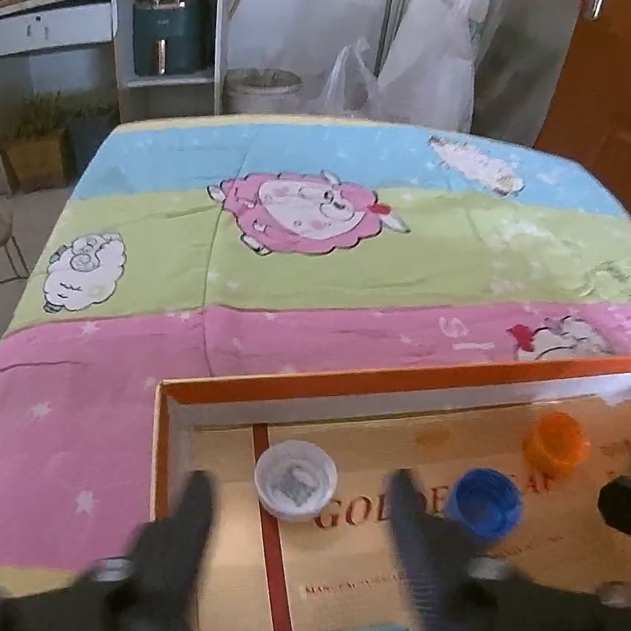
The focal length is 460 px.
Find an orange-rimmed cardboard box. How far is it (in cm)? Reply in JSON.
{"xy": [428, 376], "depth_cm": 18.0}
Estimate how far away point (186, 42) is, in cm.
117.0
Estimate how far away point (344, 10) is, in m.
1.382
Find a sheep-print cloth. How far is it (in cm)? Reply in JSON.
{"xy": [309, 261], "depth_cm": 26.6}
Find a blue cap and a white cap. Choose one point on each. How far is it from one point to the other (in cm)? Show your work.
Blue cap: pixel (487, 502), depth ≈ 16.7 cm
White cap: pixel (296, 481), depth ≈ 16.7 cm
Gap across the image ≈ 7.7 cm
Depth gap = 16.7 − 16.7 = 0.0 cm
Straight-line distance = √(gap across the image² + depth gap²) = √(7.7² + 0.0²) = 7.7 cm
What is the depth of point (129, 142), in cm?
36.0
